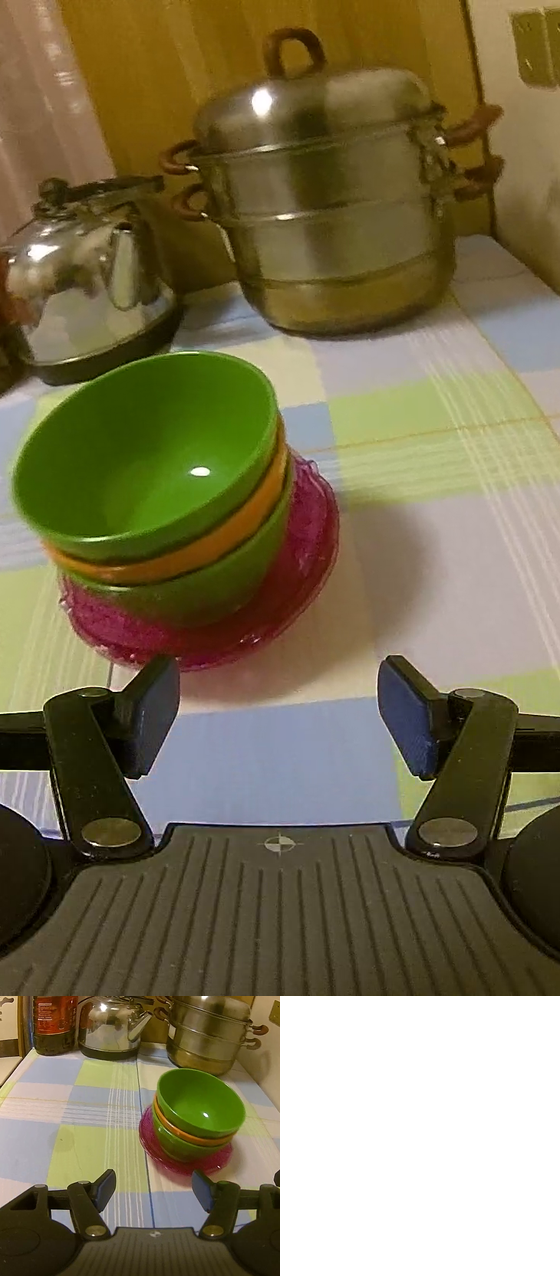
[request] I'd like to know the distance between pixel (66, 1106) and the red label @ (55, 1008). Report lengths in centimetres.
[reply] 32.8
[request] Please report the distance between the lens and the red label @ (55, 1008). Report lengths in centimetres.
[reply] 47.9
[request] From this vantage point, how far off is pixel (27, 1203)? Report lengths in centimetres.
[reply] 8.1
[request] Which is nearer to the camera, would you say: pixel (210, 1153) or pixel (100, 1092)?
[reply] pixel (210, 1153)
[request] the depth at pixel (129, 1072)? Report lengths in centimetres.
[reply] 58.2
